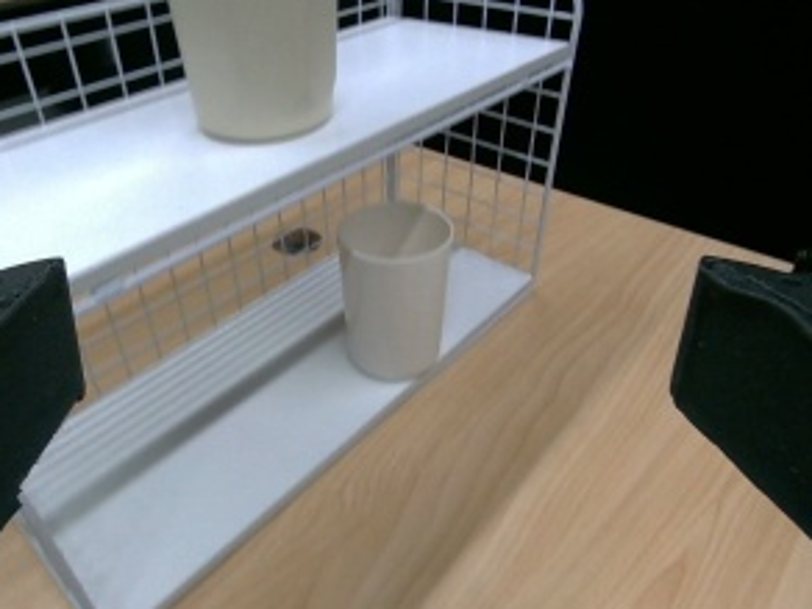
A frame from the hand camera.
<question>Where in the image do you see a small cream cup, and how far from the camera (in cm)? Answer 'None' if you can't see it.</question>
<answer>column 390, row 290, 36 cm</answer>
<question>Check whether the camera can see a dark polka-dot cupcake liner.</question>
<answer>no</answer>
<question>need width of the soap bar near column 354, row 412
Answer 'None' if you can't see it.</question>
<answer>None</answer>
